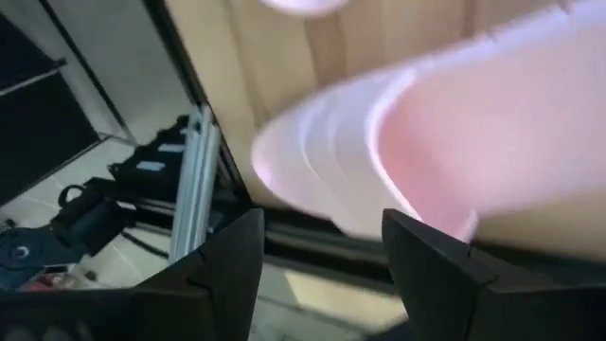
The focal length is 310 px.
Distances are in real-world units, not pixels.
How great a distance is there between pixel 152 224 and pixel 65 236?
0.096m

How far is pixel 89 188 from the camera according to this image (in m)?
0.421

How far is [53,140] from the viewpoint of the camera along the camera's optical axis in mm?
1821

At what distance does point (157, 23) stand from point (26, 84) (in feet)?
6.420

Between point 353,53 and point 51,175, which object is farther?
point 51,175

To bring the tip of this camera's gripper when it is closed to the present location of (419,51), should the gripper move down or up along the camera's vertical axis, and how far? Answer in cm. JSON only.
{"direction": "up", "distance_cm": 8.1}

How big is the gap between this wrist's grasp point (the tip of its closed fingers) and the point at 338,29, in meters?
0.113

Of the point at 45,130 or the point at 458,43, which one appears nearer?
the point at 458,43

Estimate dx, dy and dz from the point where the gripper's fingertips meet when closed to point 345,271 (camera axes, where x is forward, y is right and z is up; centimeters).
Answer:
(18.6, 3.0, -7.7)

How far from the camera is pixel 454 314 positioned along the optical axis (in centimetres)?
6.8

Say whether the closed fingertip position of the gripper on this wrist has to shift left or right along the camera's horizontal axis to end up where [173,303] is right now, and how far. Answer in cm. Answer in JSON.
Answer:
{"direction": "left", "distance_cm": 2.8}

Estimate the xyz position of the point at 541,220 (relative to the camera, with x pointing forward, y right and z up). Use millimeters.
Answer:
(190, 148, -31)

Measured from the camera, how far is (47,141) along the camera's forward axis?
180.2 centimetres

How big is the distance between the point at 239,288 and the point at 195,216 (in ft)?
0.641

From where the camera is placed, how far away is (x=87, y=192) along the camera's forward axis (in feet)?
1.362

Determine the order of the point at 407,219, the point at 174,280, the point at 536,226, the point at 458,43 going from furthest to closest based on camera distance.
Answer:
the point at 536,226
the point at 458,43
the point at 407,219
the point at 174,280

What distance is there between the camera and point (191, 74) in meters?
0.235

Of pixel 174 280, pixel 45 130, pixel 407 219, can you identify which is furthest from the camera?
pixel 45 130

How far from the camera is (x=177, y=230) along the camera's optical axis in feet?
0.837

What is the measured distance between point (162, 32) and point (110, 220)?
30.4 centimetres

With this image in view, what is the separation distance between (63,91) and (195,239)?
1.989 m

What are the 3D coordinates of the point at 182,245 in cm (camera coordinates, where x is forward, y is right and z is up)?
(25.6, -10.0, -6.2)

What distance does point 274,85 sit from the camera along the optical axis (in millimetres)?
211

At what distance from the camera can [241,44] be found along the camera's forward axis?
20.1cm

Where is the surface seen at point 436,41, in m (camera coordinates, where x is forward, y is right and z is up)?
(0.154, 0.067, 0.065)

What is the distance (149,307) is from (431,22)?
6.53 inches

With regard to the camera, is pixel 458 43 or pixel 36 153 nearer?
pixel 458 43
